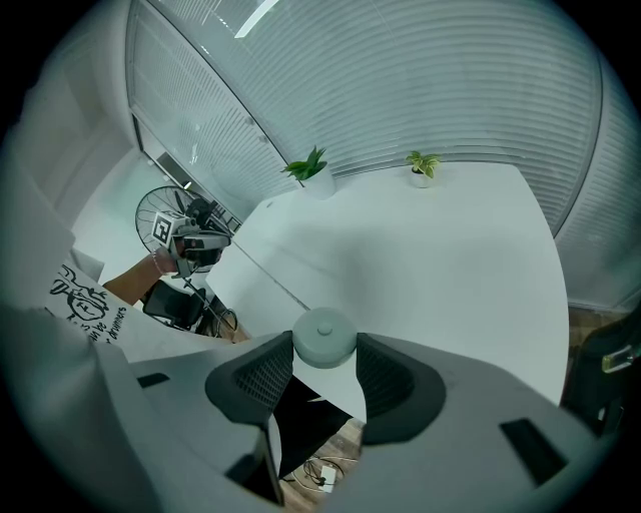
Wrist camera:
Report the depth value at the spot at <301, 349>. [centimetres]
Around 10.2 centimetres
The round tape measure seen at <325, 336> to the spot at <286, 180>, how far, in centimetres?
Around 78.2 centimetres
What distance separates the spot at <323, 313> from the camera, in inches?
Around 4.5 inches
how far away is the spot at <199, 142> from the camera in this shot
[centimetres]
Around 69.6 centimetres
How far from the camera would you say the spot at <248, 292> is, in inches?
Around 17.8 inches
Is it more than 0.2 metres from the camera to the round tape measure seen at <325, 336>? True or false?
False
